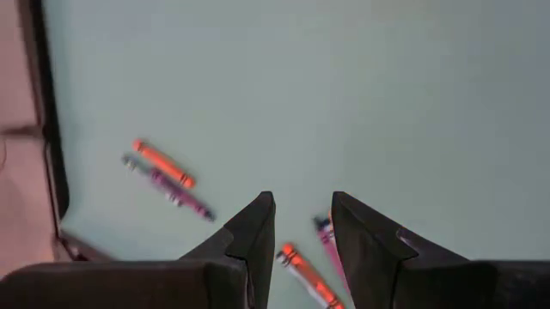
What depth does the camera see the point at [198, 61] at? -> 28.4 centimetres
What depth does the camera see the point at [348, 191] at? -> 25.7 centimetres
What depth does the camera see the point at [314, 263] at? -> 28.4 centimetres
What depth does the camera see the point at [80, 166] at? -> 38.6 centimetres
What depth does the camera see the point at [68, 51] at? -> 34.4 centimetres
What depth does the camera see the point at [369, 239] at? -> 7.1 centimetres
